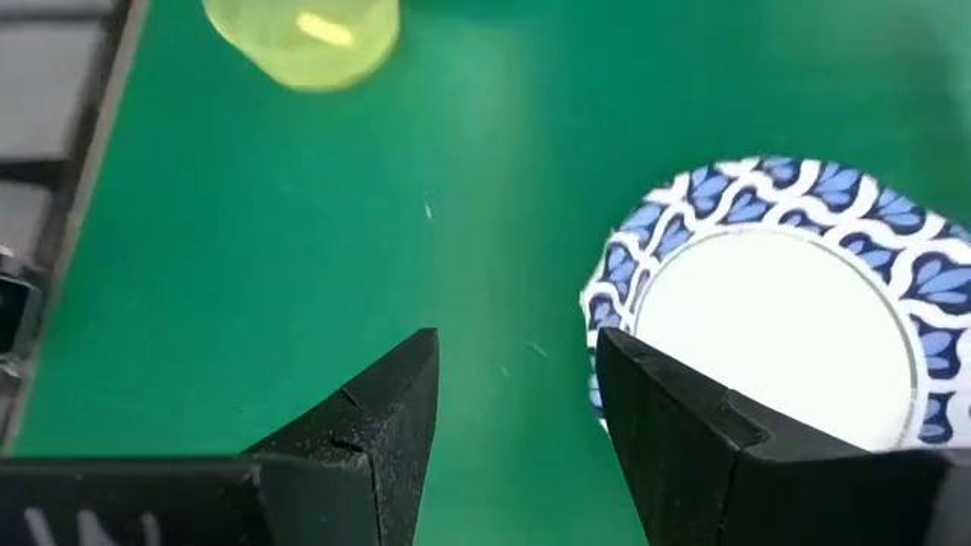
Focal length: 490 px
the blue-patterned bowl at (780, 272) horizontal side vs hand = right
the blue-patterned bowl at (780, 272) distance from viewpoint (mm) = 247
